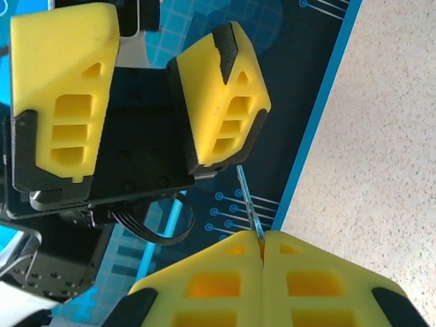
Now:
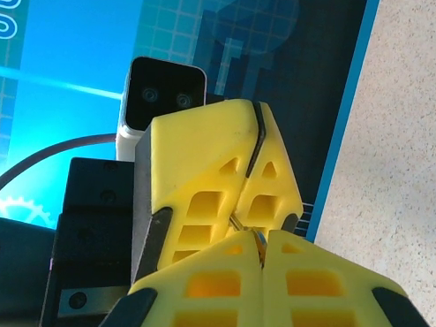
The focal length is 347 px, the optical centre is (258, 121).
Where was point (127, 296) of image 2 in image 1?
on the gripper
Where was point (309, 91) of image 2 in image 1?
[284, 97]
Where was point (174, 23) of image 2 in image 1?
[165, 21]
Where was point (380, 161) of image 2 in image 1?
[345, 163]
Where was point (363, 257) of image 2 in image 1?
[324, 247]
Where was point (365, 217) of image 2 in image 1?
[328, 212]
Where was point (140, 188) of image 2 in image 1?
moved
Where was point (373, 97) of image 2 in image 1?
[343, 107]
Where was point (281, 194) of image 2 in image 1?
moved
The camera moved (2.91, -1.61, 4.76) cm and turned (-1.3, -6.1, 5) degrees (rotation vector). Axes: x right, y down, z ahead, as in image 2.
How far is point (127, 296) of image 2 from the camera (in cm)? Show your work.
Same point in image 1: it moves with the camera, so can't triangulate
Depth: about 6.2 cm
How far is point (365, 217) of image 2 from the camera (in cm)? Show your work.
Same point in image 1: (328, 212)
Lens distortion: small
With the camera's turn undone = (328, 212) rotated by (1.3, 6.1, -5) degrees = (375, 198)
Shift in y = 198 - 217 = -19 px
Pixels from centre = 198 - 121 = 77 px
Depth = (focal length * move down - pixels from centre * move ahead) / shift = (347 * (-1.61) - 77 * 4.76) / (-19) = (-558.67 - 366.52) / (-19) = -925.19 / (-19) = 48.7 cm
